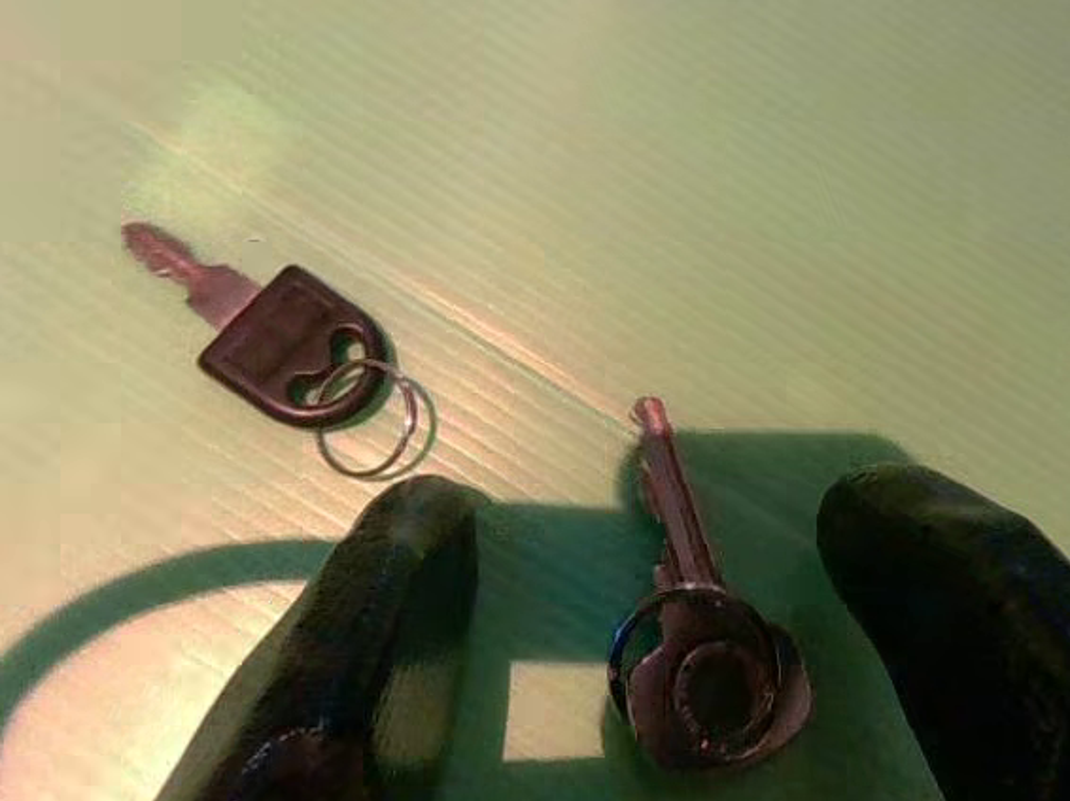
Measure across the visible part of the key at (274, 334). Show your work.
True span ~ 4.4 cm
Edge pixels: (123, 234), (372, 399)
Apparent span = sqrt((372 - 123)**2 + (399 - 234)**2) = 299 px
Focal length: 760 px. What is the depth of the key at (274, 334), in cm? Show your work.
Distance = focal length * true span / apparent span = 760 * 4.4 / 299 = 11.2 cm
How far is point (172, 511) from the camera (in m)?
0.10
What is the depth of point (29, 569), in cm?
9.8
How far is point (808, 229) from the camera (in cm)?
12.5
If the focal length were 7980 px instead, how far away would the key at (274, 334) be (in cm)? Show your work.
Distance = focal length * true span / apparent span = 7980 * 4.4 / 299 = 117.4 cm
